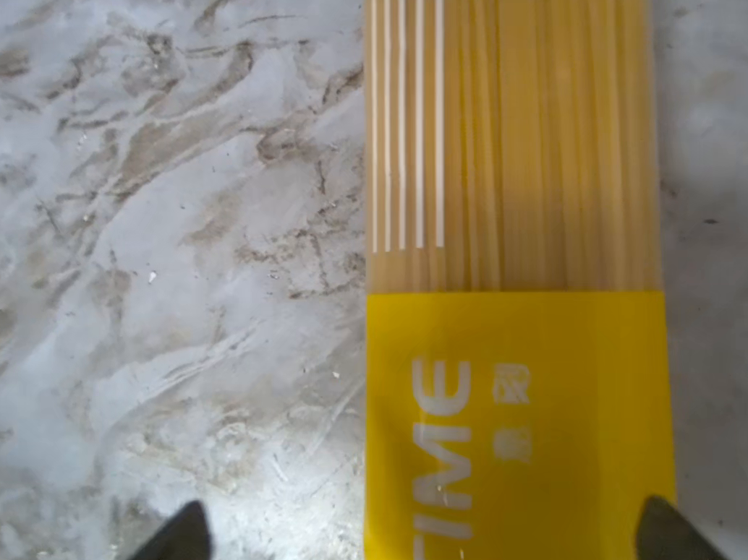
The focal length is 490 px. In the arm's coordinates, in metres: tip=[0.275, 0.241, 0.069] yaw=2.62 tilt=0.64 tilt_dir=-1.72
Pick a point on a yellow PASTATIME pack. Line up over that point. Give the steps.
Yellow PASTATIME pack: pixel (515, 118)
Going straight down, the gripper lands at: (443, 484)
Error right in the image ≈ 0.020 m
Error up in the image ≈ 0.083 m
Image right, in the arm's axes = (cos(yaw), sin(yaw)) = (cos(2.62), sin(2.62)) = (-0.867, 0.498)
Image up, in the arm's axes = (-sin(yaw), cos(yaw)) = (-0.498, -0.867)
Move = error right · image right + error up · image up = 0.020 · (-0.867, 0.498) + 0.083 · (-0.498, -0.867) = (-0.059, -0.062) m
Target = tip + move = (0.275, 0.241) + (-0.059, -0.062) = (0.216, 0.179) m
Length of the move = √((-0.059)² + (-0.062)²) = 0.086 m
Already lined up (within 0.02 m)? 0.086 ≥ 0.02, so no
